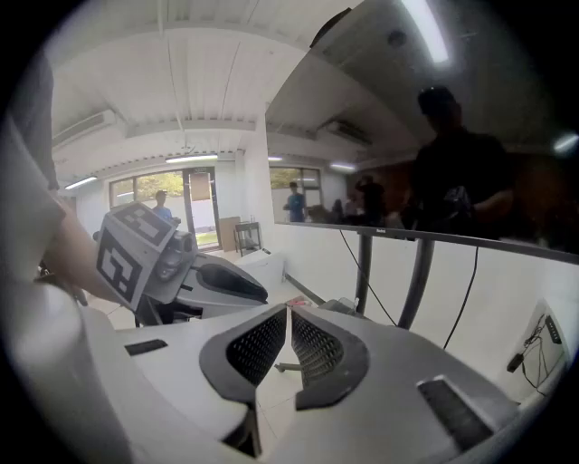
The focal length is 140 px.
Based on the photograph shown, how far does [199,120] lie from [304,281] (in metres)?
3.11

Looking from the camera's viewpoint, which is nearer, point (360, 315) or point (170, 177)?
point (360, 315)

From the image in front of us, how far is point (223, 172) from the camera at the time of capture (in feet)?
11.33

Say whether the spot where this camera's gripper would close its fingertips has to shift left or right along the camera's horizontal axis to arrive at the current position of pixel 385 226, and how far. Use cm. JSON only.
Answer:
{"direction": "right", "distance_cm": 21.0}

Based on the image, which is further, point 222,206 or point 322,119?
point 222,206

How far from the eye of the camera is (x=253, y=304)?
0.431 ft

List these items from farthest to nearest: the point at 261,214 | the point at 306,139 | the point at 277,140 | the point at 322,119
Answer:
the point at 261,214 > the point at 277,140 > the point at 306,139 > the point at 322,119

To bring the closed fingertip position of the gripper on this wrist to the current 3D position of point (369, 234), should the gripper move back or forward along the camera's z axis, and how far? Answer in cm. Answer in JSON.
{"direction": "forward", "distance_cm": 19.1}

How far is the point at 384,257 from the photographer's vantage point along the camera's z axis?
76.5cm

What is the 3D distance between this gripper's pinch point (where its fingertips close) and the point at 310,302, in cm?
160.1

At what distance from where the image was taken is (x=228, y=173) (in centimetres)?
349.9

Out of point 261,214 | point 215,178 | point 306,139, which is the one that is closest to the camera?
point 306,139

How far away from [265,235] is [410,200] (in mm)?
2468

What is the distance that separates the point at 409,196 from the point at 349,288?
1.04m

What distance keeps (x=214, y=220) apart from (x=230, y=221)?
20.22 inches

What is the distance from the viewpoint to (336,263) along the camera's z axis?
3.773 feet

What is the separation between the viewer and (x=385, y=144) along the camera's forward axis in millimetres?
220

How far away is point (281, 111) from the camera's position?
1.738 feet

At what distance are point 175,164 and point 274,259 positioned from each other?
373.2 cm

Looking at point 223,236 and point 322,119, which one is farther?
point 223,236

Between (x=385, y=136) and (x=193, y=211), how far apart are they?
4.26m

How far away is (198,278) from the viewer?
0.420 ft

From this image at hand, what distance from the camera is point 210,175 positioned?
3.37m

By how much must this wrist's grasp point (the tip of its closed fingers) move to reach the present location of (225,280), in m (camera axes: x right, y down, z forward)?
(-0.087, 0.014, 0.074)

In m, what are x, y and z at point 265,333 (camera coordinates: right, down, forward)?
(-0.016, 0.065, 0.077)

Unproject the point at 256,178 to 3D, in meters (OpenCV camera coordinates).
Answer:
(-0.691, -1.117, 2.608)

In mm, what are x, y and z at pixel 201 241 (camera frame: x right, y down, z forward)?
(-2548, 227, 3499)
